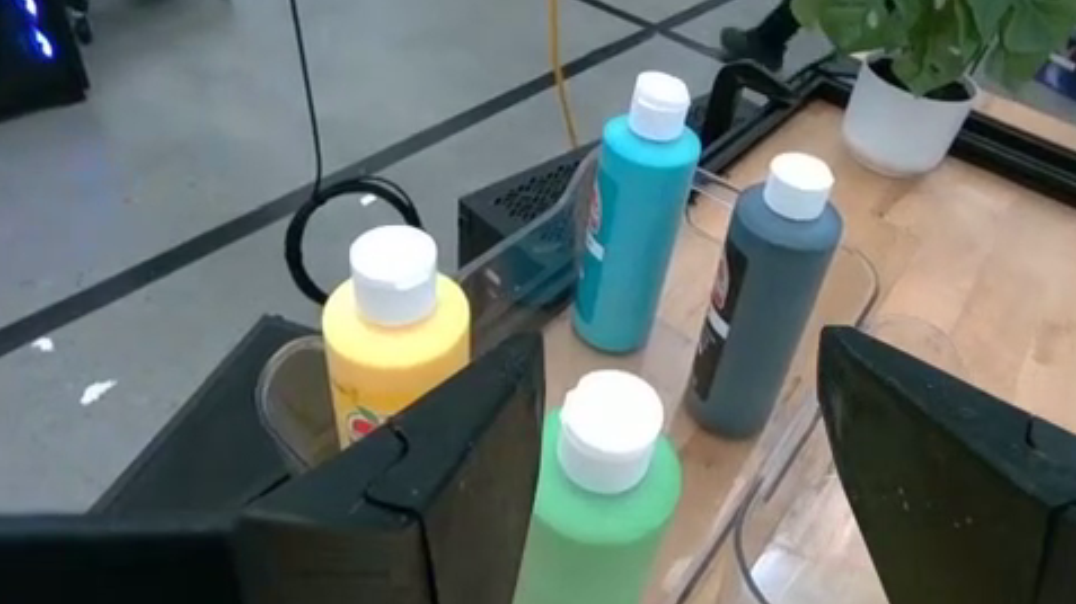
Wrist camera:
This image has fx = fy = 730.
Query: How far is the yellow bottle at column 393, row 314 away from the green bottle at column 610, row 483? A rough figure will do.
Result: A straight line from the yellow bottle at column 393, row 314 to the green bottle at column 610, row 483 would be 9 cm long.
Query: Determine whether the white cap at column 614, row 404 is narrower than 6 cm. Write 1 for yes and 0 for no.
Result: 1
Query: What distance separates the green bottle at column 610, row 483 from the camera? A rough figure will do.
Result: Seen from the camera, the green bottle at column 610, row 483 lies at a depth of 20 cm.
